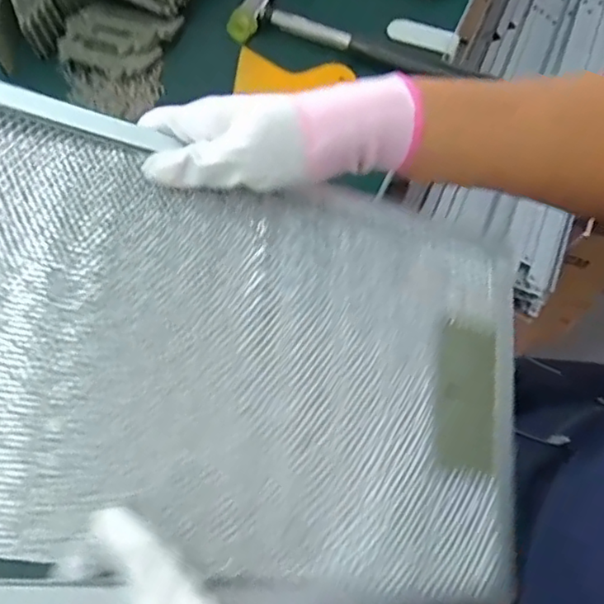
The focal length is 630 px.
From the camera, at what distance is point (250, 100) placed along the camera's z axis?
0.330m

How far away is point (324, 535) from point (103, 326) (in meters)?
0.149

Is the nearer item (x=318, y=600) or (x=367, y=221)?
(x=318, y=600)

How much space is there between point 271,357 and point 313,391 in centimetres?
2.9

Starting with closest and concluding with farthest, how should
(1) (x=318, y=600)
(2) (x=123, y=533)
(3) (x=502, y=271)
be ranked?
(2) (x=123, y=533) < (1) (x=318, y=600) < (3) (x=502, y=271)

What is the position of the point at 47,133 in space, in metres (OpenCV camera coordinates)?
(-0.134, -0.089, 0.318)

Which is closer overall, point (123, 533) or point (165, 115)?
point (123, 533)

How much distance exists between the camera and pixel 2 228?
0.304 meters

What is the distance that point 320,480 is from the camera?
0.335m

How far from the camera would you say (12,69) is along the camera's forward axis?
512mm

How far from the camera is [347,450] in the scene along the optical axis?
1.138 feet

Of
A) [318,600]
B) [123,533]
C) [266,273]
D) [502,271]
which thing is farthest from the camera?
[502,271]

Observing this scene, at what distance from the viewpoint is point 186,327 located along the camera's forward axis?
12.87 inches

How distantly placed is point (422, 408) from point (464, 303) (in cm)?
6.6

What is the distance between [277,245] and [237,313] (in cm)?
4.5

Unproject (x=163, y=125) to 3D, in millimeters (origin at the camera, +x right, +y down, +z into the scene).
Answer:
(-76, -97, 334)

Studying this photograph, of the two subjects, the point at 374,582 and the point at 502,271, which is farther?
the point at 502,271

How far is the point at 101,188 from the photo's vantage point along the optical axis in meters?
0.328

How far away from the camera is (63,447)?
0.295m

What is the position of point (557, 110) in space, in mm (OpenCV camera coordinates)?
(133, -101, 330)

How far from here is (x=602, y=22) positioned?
0.797 meters

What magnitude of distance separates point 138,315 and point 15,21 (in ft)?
1.128

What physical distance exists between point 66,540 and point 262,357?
124mm
